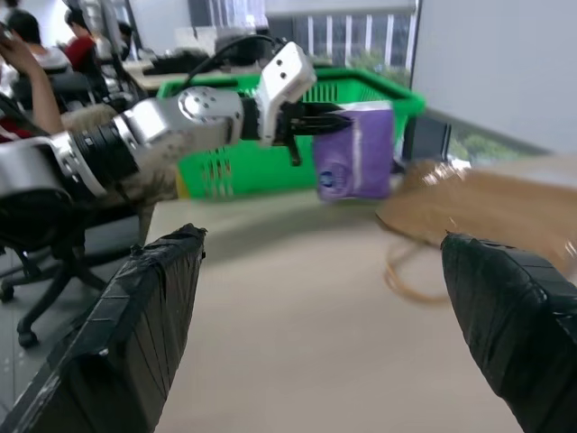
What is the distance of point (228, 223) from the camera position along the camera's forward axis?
1.428 feet

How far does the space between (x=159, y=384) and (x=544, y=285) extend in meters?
0.08

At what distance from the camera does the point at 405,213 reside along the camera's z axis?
0.40 metres

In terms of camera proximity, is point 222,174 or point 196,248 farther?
point 222,174

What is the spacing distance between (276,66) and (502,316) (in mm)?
328

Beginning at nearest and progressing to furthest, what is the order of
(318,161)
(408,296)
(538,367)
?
(538,367), (408,296), (318,161)

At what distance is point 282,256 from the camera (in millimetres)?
374

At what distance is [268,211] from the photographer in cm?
45.7

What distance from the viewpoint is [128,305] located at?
6.2 centimetres

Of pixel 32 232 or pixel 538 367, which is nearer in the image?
pixel 538 367

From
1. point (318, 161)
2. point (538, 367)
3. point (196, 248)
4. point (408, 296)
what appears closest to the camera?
point (538, 367)

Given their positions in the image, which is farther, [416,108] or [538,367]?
[416,108]

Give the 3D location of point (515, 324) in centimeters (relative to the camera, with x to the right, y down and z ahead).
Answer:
(4.5, 2.1, 6.8)

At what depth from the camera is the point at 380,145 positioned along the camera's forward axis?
0.41 meters

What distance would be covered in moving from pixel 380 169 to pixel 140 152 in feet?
0.87

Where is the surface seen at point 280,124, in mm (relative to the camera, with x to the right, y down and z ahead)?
(-4, -98, 380)

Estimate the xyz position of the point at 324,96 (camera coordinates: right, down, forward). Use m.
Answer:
(0.079, -0.239, 0.708)

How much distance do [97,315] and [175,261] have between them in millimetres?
21

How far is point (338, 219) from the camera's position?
432mm

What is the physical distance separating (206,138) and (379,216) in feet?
0.70

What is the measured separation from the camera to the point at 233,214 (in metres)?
0.46

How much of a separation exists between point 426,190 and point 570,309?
0.37 meters

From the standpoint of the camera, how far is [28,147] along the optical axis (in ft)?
1.03
